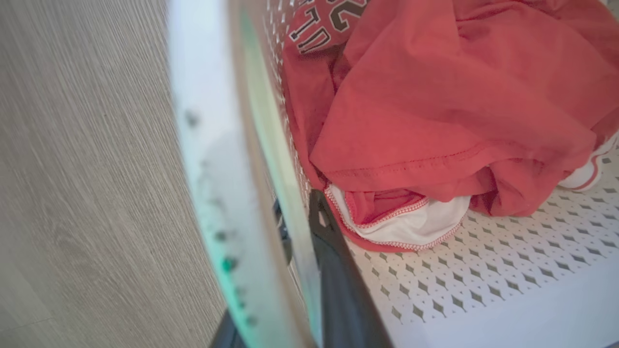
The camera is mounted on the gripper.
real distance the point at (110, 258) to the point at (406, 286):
11.4 inches
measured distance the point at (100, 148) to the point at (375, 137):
9.7 inches
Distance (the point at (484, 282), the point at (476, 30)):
6.3 inches
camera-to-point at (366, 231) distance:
6.4 inches
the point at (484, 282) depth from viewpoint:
5.9 inches
